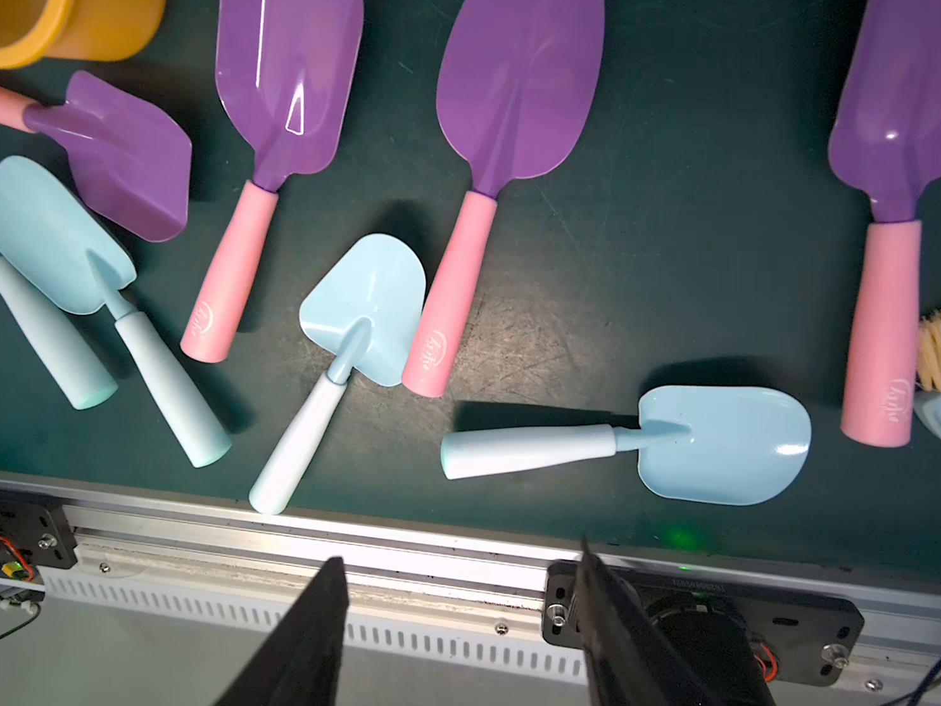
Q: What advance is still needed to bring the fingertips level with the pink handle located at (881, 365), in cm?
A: 11.6
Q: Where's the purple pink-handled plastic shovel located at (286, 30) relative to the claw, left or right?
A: left
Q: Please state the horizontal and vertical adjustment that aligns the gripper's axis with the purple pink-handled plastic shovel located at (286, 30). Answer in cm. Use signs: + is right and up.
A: (-8.0, 12.3)
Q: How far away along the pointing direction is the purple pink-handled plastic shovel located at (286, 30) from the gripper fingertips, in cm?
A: 17.7
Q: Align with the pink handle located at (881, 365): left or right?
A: right
